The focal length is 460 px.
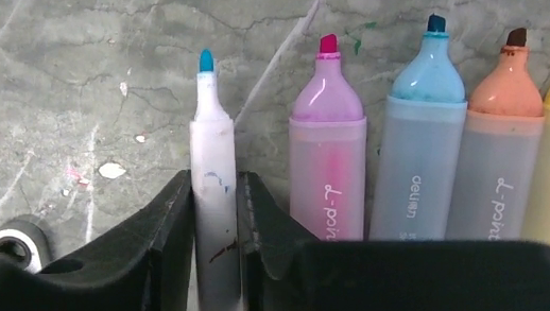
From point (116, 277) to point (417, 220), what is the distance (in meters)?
0.109

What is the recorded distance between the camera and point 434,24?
0.136m

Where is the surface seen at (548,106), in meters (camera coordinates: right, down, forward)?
(0.082, -0.015, 0.145)

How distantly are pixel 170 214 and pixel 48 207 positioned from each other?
76 millimetres

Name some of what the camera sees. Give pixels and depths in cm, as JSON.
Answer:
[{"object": "thin white marker", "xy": [216, 178], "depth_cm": 13.8}]

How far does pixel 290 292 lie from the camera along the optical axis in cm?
4.2

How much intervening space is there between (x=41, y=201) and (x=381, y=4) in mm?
130

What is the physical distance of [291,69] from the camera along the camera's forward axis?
0.146 meters

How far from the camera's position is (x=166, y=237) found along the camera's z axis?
9.3 centimetres

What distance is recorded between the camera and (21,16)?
0.136 meters

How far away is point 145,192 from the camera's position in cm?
15.6

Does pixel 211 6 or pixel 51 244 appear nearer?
pixel 211 6

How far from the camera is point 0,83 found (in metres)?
0.142

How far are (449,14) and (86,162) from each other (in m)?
0.127

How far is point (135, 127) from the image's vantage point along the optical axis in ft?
0.489

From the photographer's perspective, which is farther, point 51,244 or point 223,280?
point 51,244

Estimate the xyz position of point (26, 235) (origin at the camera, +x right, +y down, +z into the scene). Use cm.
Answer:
(-8.4, 2.7, 15.1)
